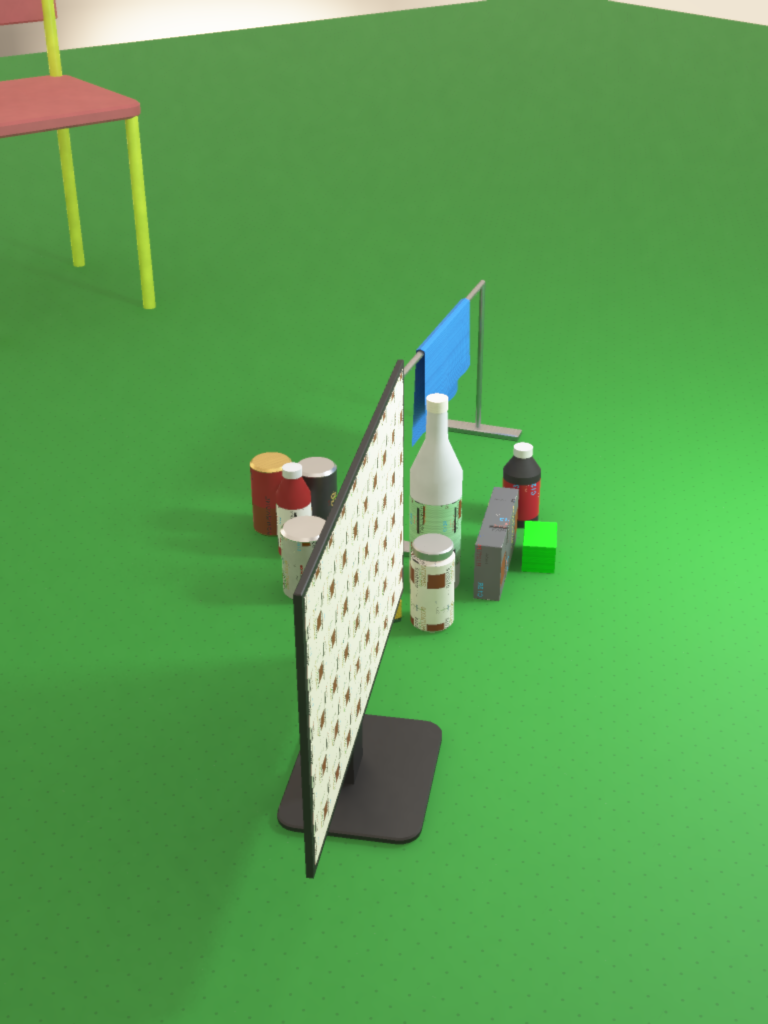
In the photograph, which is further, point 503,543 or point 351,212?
point 351,212

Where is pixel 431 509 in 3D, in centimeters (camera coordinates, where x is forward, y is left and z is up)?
(188.0, -6.8, 0.4)

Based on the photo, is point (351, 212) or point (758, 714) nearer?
point (758, 714)

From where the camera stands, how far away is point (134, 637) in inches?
72.97

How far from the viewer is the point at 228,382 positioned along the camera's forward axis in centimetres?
264.3

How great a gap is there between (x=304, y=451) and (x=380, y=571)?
834 mm

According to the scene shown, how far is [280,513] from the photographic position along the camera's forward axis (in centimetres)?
200.7

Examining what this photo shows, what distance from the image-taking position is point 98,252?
338.4 centimetres

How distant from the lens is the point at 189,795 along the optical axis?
1.563m

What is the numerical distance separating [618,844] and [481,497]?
83.5 cm

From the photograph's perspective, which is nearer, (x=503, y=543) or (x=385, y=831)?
(x=385, y=831)

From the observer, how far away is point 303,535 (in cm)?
188.3

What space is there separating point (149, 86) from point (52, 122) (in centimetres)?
271.5

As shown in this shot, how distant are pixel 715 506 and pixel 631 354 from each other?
0.666 metres

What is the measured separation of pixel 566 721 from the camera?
168.2 cm

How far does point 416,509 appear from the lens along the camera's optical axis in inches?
74.58

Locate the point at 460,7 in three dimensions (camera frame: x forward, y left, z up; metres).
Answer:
(7.060, -0.412, 2.718)

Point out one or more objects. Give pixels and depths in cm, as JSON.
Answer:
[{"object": "block", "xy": [539, 547], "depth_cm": 197.7}, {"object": "box", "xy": [495, 544], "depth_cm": 189.2}]
